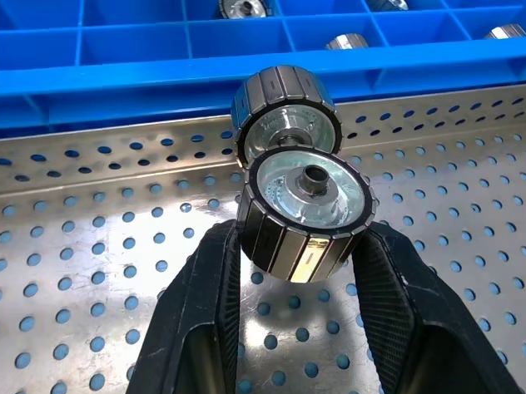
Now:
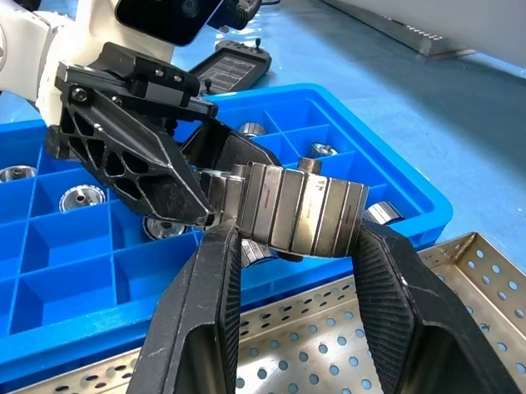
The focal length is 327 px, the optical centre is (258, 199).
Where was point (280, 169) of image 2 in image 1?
moved
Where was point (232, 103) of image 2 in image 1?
out of view
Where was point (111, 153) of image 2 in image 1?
out of view
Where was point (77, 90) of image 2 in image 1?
out of view
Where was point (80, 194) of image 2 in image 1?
out of view
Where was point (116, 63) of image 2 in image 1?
out of view
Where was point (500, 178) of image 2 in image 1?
out of view
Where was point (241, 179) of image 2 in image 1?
moved
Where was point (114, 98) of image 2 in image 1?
out of view
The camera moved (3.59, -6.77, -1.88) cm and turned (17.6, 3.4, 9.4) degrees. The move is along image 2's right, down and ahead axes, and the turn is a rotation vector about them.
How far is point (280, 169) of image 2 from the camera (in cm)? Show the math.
In image 1: it moved, so can't triangulate
Estimated depth ≈ 8.9 cm
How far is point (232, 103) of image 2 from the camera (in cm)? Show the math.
In image 1: out of view, so can't triangulate
Estimated depth ≈ 31.6 cm
